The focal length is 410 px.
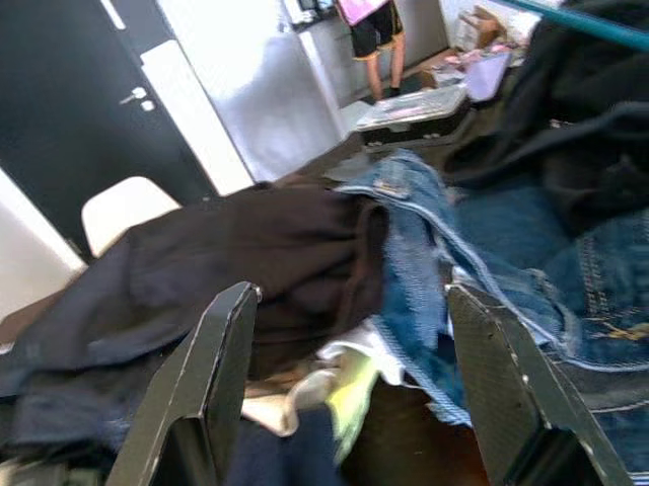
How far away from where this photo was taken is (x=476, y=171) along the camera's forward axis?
1.323 ft

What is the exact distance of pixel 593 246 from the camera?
0.27 metres

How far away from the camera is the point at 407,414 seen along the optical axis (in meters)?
0.27

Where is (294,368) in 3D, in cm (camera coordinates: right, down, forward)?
(-1.7, 6.5, 21.2)

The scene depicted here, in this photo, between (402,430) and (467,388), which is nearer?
(467,388)

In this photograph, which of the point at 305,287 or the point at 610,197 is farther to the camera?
the point at 610,197

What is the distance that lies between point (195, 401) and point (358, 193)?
168 mm

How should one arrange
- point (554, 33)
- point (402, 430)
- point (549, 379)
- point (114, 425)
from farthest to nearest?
point (554, 33) → point (402, 430) → point (114, 425) → point (549, 379)

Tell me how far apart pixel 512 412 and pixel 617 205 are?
0.881ft

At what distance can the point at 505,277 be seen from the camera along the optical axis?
257 millimetres

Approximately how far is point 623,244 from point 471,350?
23.1 cm

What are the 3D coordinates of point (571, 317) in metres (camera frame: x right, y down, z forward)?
(0.145, 0.045, 0.246)

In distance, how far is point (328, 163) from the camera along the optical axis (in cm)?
70.0

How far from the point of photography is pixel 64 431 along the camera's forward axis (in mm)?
204

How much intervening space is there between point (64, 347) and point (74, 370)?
0.01m

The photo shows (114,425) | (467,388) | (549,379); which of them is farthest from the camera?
(114,425)

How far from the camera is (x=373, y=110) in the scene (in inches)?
27.02

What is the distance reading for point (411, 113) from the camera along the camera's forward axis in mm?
613

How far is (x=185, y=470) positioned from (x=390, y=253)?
180 mm

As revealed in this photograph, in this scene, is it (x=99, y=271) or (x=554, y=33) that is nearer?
(x=99, y=271)

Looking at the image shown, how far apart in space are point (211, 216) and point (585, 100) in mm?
349

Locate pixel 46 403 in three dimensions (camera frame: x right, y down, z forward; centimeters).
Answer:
(-14.4, 8.2, 20.9)

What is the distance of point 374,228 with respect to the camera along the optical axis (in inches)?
8.69
